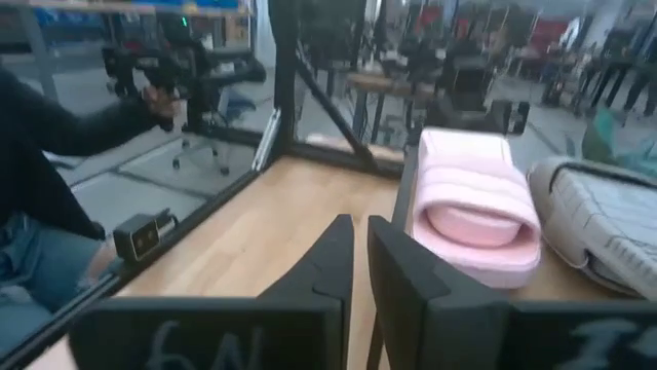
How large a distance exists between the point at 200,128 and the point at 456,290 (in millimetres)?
871

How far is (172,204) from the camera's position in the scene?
2.062 meters

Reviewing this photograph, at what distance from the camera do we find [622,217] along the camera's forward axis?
0.238 meters

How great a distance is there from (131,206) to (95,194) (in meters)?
0.288

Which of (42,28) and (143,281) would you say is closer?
(143,281)

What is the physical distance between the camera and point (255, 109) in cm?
257.5

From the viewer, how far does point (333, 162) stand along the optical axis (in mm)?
767

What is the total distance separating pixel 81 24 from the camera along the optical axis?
342.2 cm

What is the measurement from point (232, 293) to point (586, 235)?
363 millimetres

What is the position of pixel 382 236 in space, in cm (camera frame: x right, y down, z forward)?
(1.4, 1.4, 8.8)

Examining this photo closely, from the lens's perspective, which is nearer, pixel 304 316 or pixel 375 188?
pixel 304 316

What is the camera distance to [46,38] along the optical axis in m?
3.256

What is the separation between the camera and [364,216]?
1.933 feet

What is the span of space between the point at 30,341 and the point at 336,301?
1.360ft

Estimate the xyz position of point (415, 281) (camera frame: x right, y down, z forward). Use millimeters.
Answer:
(17, 19, 65)

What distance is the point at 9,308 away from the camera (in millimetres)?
387

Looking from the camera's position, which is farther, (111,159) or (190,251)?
(111,159)
